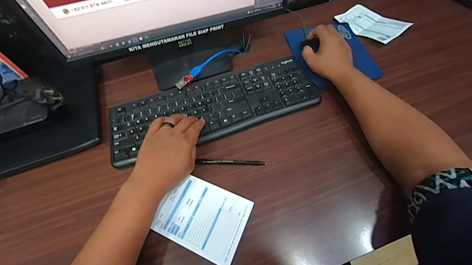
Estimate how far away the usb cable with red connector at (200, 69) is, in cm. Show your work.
Edges: (175, 86), (237, 49)
True span ≈ 17.3 cm
Apparent span = √((237 − 175)² + (86 − 49)²) = 72 px
Focal length ≈ 210 px
Depth = focal length × true span / apparent span = 210 × 17.3 / 72 = 50.5 cm
